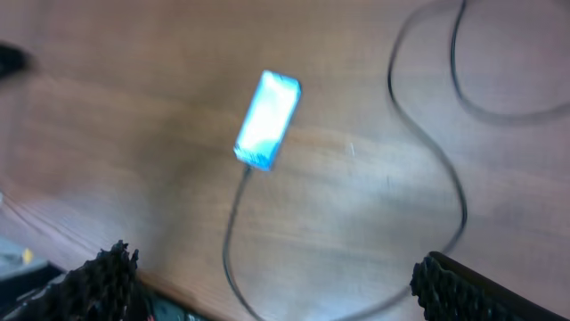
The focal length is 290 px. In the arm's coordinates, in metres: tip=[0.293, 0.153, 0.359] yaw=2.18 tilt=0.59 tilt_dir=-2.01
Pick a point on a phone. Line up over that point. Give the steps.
Phone: pixel (278, 93)
Where the gripper would land: (360, 199)
Gap right in the image: about -0.135 m
Gap up in the image: about 0.181 m
Image right, in the arm's axes = (cos(yaw), sin(yaw)) = (cos(2.18), sin(2.18)) = (-0.572, 0.820)
Image up, in the arm's axes = (-sin(yaw), cos(yaw)) = (-0.820, -0.572)
Move = gap right * image right + gap up * image up = -0.135 * (-0.572, 0.820) + 0.181 * (-0.820, -0.572) = (-0.071, -0.214) m
Goal = tip + move = (0.293, 0.153) + (-0.071, -0.214) = (0.222, -0.061) m
Length of the move = sqrt((-0.071)^2 + (-0.214)^2) = 0.225 m
Lined up to begin with (within 0.02 m)? 0.225 >= 0.02, so no
